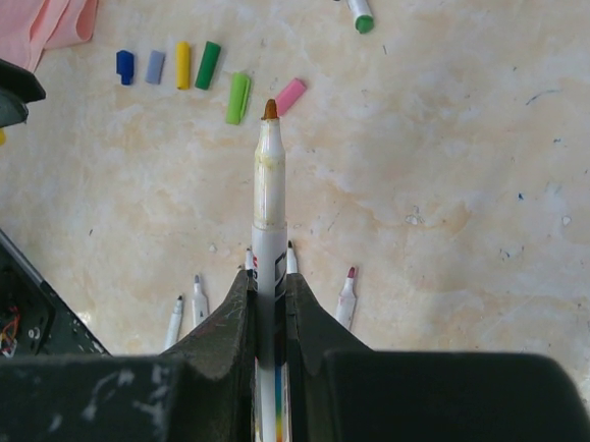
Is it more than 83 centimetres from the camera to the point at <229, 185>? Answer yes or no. no
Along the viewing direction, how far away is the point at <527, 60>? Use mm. around 235 millimetres
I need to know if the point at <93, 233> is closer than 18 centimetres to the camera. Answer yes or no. no
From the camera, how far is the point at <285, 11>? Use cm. around 32.0 centimetres
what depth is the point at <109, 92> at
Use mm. around 427 millimetres
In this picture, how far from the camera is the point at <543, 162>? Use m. around 0.228 metres
